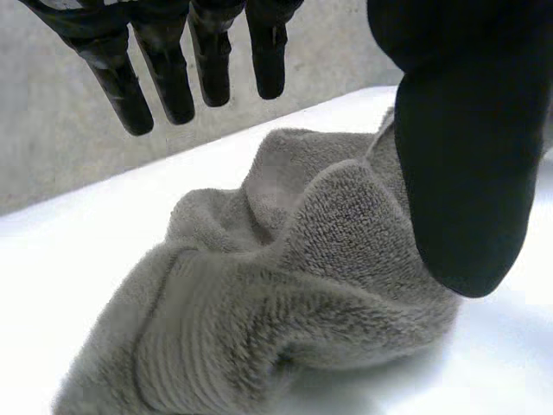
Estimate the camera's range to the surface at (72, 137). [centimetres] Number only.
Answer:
64.4
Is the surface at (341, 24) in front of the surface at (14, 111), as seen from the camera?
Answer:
No.
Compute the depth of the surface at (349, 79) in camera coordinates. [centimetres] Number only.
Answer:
97.6
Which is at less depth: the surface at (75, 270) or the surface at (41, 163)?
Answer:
surface at (75, 270)
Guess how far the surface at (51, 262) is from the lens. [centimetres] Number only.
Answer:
41.2
